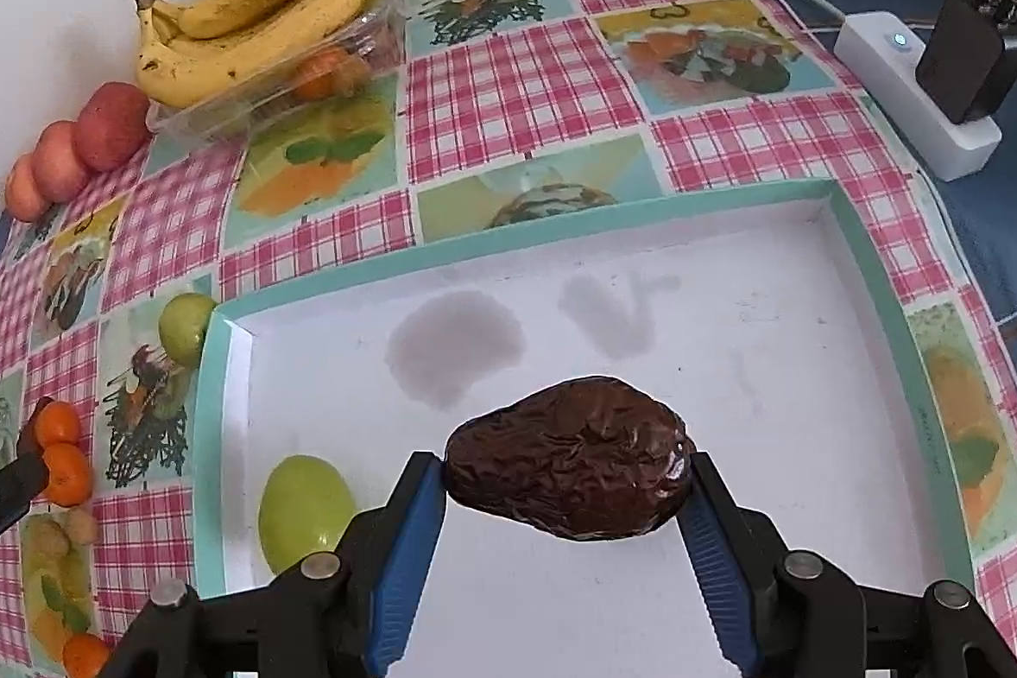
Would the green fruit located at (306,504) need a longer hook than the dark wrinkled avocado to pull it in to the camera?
yes
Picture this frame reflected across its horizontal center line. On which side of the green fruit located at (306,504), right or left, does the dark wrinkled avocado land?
right
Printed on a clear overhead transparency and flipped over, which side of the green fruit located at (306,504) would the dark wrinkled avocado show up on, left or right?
left
